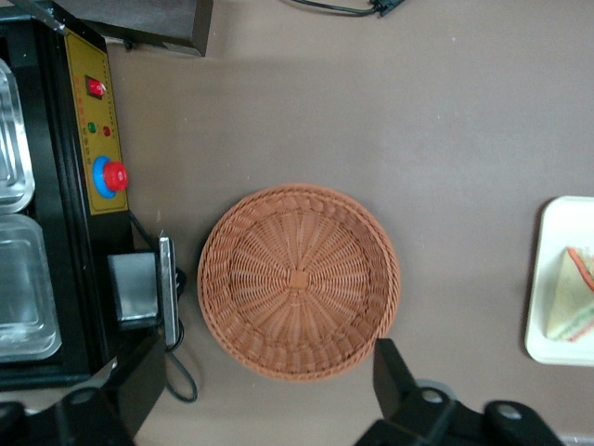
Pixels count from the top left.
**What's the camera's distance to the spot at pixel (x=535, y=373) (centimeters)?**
58.3 centimeters

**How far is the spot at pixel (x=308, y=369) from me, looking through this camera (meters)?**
0.545 meters

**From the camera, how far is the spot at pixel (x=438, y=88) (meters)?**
0.534 meters

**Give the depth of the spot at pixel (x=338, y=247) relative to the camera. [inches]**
21.6 inches

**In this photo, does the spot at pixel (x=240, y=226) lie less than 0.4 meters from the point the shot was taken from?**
no

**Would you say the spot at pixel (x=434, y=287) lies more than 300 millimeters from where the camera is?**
yes

